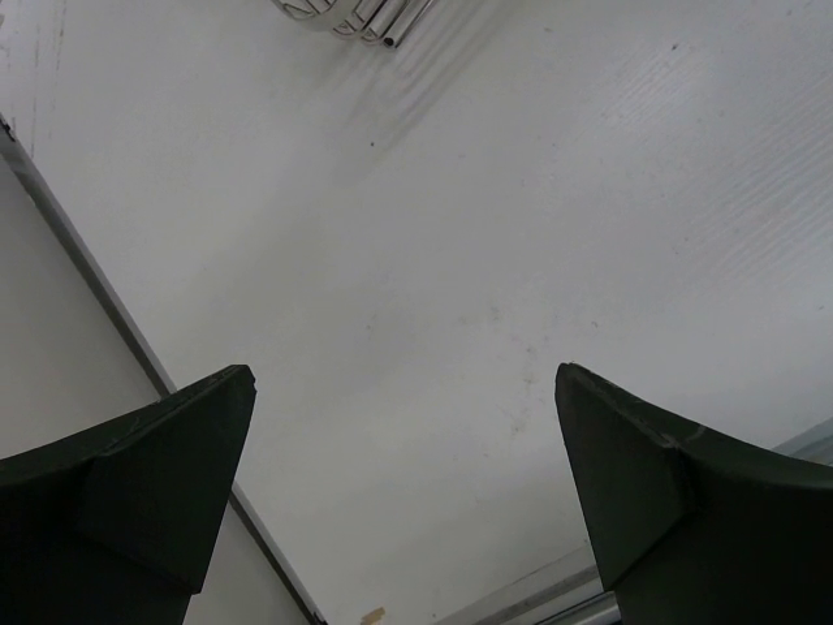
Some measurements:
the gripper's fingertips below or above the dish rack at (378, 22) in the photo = below
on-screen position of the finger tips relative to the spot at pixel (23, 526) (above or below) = above
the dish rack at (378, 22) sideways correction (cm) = left by 2.2
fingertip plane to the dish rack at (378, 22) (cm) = 29.6
